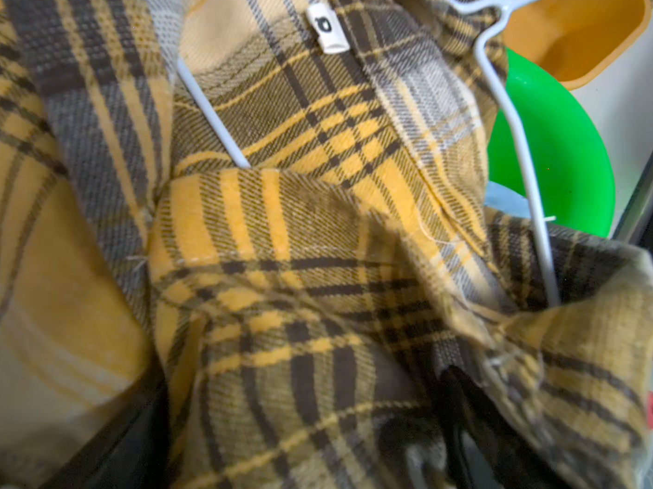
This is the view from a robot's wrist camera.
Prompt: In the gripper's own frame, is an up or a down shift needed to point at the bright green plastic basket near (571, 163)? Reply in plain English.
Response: It's up.

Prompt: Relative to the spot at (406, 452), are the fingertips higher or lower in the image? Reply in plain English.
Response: The fingertips are higher in the image.

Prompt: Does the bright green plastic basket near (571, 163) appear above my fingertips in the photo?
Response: Yes.

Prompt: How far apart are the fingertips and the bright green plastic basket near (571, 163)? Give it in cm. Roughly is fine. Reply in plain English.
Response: It's 21 cm.

